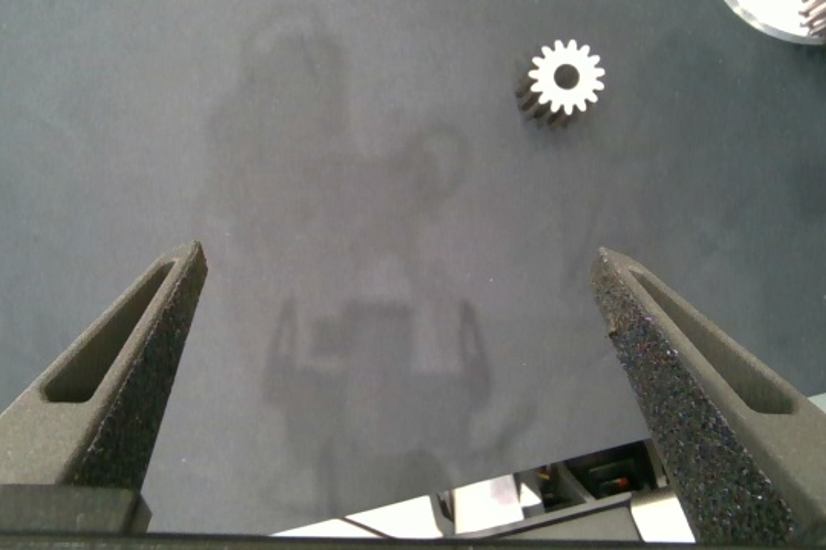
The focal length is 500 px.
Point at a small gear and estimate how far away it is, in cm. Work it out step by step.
Position in the image: (562, 83)
Opposite edges: (533, 68), (596, 100)
Apparent size = sqrt((596 - 533)^2 + (100 - 68)^2) = 71 px
Real size: about 4.0 cm
Distance = focal length * real size / apparent size = 500 * 4.0 / 71 = 28.2 cm
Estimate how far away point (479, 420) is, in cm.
29.8
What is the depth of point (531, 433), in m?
0.297
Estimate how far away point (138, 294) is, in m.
0.099
